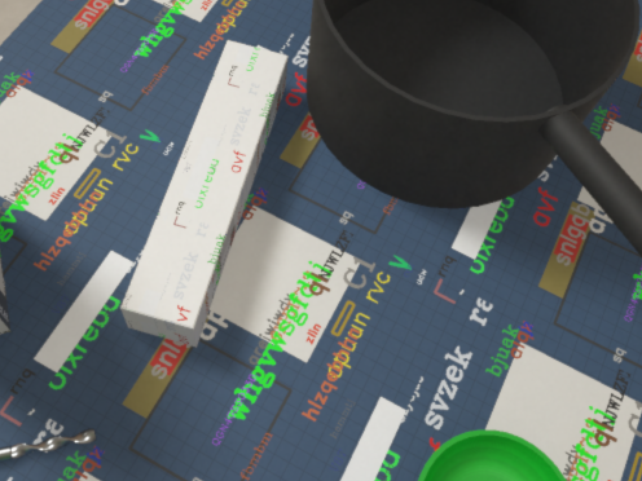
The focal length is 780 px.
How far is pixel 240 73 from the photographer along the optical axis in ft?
1.710

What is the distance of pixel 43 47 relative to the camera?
22.06 inches

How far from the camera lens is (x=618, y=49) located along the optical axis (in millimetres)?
488

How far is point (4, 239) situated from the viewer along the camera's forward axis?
497 millimetres

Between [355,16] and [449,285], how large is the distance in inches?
8.83

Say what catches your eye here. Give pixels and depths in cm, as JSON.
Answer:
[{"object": "pot", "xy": [492, 43], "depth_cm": 59.5}, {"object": "box", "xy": [206, 197], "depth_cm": 48.1}]

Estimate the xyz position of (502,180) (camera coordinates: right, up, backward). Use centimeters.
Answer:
(11.7, 3.9, -50.7)

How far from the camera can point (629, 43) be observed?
1.526ft

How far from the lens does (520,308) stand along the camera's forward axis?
512 millimetres

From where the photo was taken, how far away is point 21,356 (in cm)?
46.9

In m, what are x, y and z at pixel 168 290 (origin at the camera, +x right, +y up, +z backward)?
(-0.088, -0.029, -0.454)

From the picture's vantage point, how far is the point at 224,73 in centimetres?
52.0
